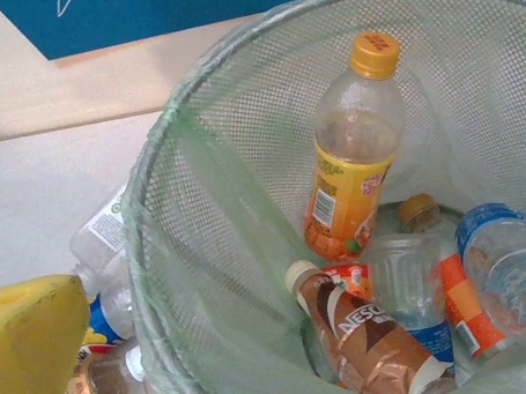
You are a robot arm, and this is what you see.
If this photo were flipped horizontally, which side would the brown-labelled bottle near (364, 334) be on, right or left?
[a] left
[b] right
a
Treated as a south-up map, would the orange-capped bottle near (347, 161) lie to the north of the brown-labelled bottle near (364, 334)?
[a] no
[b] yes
a
